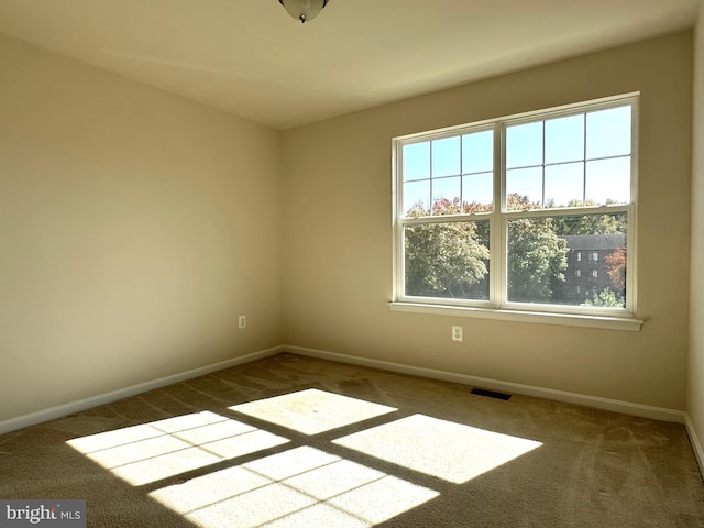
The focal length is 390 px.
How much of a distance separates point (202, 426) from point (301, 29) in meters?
2.62

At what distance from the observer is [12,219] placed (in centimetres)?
247

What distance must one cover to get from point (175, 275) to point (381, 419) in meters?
2.14

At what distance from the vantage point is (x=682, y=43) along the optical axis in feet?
8.11

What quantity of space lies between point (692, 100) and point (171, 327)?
4.15m

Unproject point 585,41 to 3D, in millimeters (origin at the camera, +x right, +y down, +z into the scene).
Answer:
(1564, -1490, 2590)

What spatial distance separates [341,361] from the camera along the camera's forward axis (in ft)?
13.3

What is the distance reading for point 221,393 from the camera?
10.4ft

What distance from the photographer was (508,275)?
317cm

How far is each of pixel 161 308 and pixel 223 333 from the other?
2.36ft

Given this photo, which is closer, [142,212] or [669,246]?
[669,246]

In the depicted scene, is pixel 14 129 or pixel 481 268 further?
pixel 481 268

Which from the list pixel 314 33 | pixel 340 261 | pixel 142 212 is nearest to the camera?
pixel 314 33

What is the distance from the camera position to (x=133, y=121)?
3.09 m

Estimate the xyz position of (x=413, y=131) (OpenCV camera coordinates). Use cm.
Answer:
(56, -121, 354)

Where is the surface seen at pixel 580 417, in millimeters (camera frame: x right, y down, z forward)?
(1550, 1042, 2629)

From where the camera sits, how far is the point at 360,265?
3.91 metres

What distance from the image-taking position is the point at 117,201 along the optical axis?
3002 mm

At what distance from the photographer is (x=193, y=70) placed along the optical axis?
9.71 feet

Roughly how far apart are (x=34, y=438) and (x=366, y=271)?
2.75m

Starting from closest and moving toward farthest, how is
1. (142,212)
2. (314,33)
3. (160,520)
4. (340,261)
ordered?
(160,520) → (314,33) → (142,212) → (340,261)

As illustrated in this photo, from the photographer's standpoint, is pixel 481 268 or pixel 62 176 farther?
pixel 481 268

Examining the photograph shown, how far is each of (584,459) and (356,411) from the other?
4.61ft
